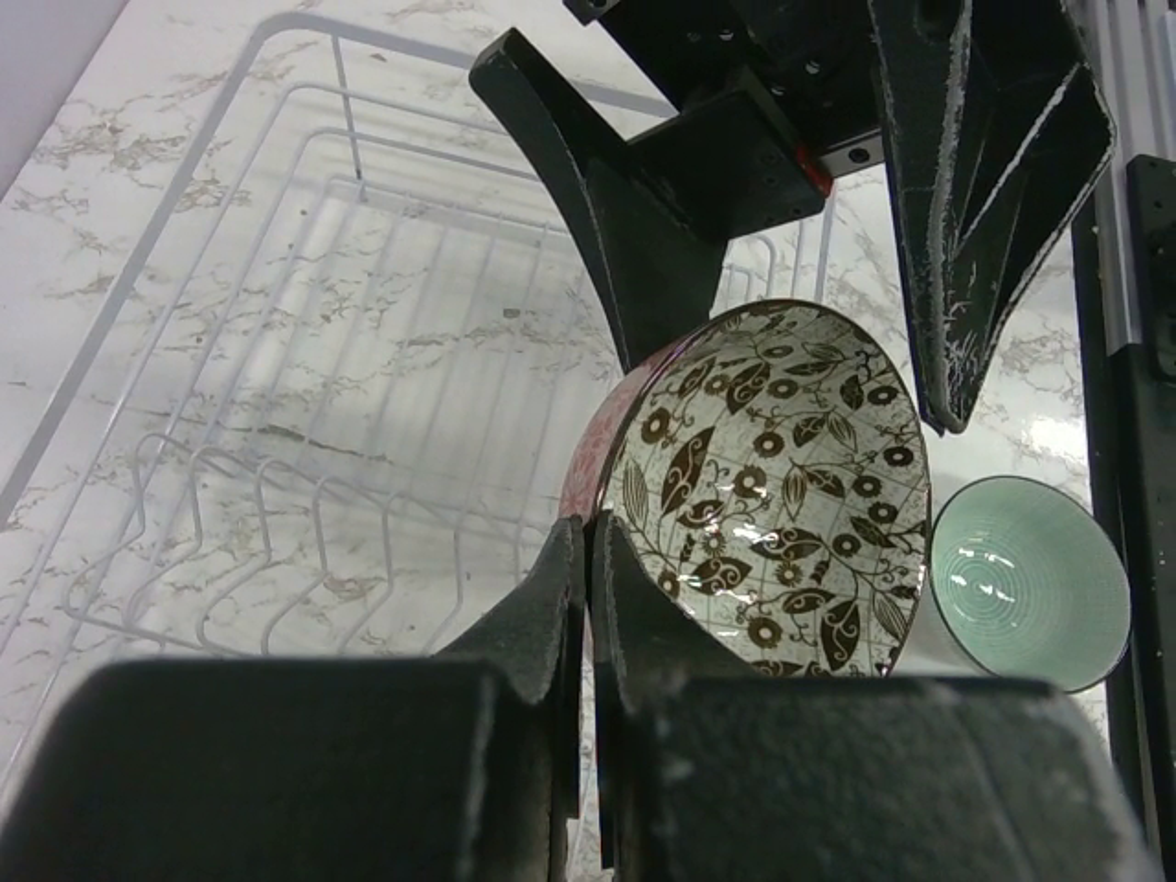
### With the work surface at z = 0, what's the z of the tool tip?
About 25.2cm.

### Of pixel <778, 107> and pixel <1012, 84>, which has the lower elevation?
Pixel <778, 107>.

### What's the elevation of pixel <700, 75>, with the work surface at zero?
About 24.6cm.

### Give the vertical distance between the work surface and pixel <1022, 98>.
About 29.0cm.

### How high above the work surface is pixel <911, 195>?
About 28.9cm.

